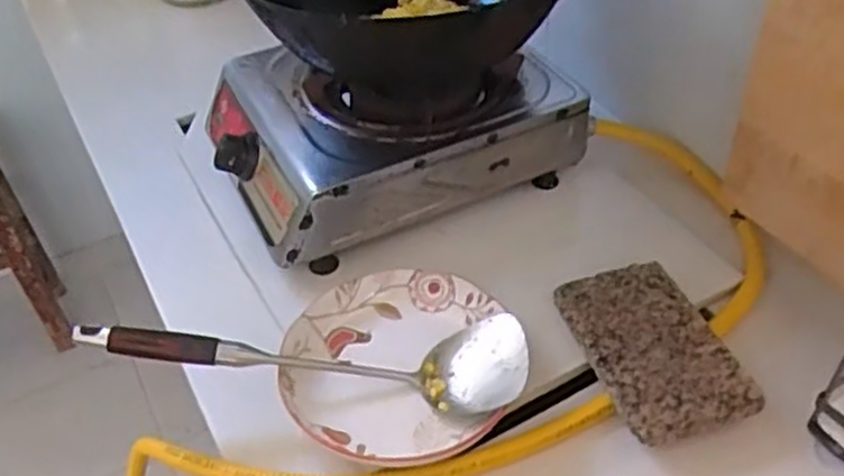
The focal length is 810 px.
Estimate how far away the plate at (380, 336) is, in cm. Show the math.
Opposite edges: (287, 409), (502, 411)
True size ~ 19.2 cm
Apparent size = sqrt((502 - 287)**2 + (411 - 409)**2) = 215 px
Distance = focal length * true size / apparent size = 810 * 19.2 / 215 = 72.3 cm
